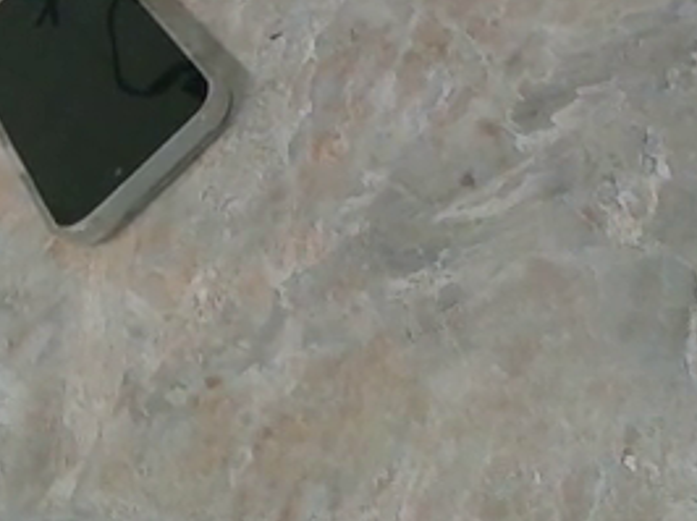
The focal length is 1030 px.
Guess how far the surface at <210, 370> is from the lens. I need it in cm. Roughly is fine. 31
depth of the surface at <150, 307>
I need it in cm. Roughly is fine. 33
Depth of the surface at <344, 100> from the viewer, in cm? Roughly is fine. 33
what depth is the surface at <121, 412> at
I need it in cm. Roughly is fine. 32
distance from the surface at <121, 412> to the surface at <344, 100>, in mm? 116
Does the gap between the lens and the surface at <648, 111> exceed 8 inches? yes
